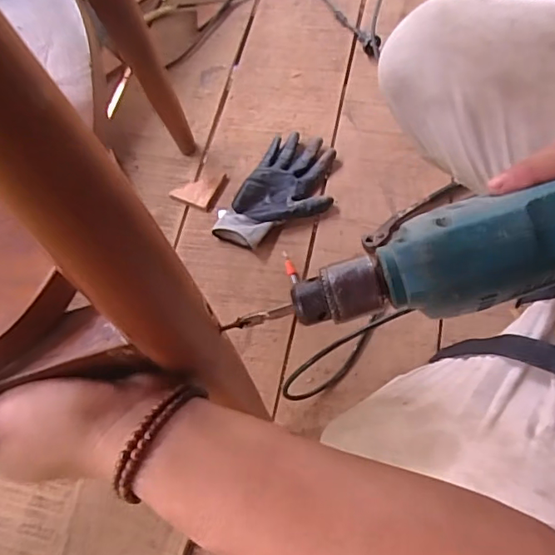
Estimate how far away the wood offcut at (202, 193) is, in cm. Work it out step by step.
Edges: (170, 192), (222, 192)
Actual span ≈ 8.4 cm
Span in the image = 222 − 170 = 52 px
Focal length ≈ 520 px
Depth = focal length × actual span ÷ span in the image = 520 × 8.4 ÷ 52 = 84.0 cm
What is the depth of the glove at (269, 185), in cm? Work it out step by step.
Edges: (321, 138), (237, 246)
Actual span ≈ 21.1 cm
Span in the image = √((321 − 237)² + (246 − 138)²) = 137 px
Depth = focal length × actual span ÷ span in the image = 520 × 21.1 ÷ 137 = 80.1 cm
